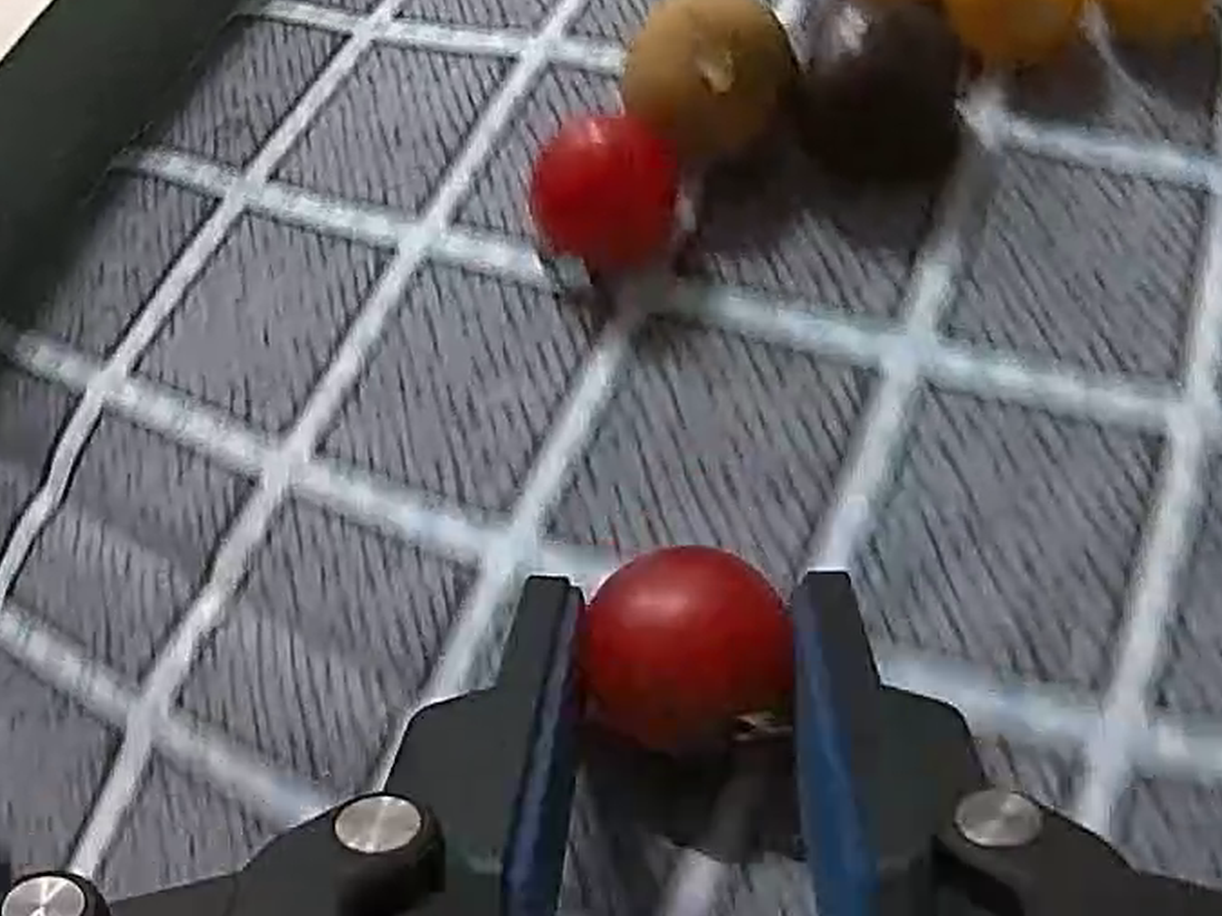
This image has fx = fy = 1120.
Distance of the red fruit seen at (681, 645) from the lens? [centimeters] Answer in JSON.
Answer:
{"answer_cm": 11.2}
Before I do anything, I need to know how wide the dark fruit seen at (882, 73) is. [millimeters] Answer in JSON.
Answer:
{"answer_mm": 23}
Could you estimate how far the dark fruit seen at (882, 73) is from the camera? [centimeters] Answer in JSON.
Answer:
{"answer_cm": 15.2}
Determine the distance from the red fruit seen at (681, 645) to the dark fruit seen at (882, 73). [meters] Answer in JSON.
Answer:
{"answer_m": 0.084}
